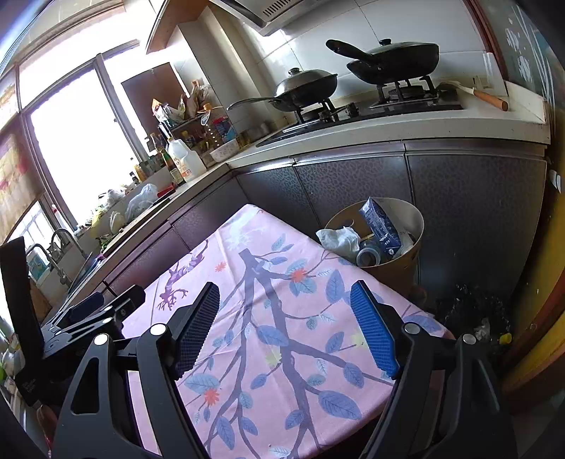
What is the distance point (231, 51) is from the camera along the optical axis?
0.952m

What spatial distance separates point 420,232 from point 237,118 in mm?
1187

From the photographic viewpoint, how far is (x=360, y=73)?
1.646 feet

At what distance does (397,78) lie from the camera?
0.434 m

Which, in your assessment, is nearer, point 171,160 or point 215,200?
point 215,200

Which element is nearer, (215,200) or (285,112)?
(215,200)

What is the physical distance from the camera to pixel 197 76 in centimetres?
103.7

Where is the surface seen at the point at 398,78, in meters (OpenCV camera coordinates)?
(0.316, -0.425, 0.430)

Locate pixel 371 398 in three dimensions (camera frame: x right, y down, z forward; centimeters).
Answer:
(8.8, 16.9, 16.1)

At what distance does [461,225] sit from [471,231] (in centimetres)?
3.6

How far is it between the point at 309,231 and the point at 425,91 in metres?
0.699

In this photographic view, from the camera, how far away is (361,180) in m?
0.566

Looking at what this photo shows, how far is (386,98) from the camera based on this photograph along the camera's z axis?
57.7 cm

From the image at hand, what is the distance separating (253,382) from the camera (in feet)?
0.748

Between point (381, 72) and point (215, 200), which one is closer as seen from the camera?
point (381, 72)

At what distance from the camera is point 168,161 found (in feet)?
3.515

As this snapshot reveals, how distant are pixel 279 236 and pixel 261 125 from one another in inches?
36.56

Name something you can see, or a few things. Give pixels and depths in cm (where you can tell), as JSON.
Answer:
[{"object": "white crumpled paper", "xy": [337, 238], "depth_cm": 43.6}, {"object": "clear bottle", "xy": [367, 256]}, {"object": "trash bin", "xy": [415, 243]}, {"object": "blue carton", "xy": [380, 227], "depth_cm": 37.1}]
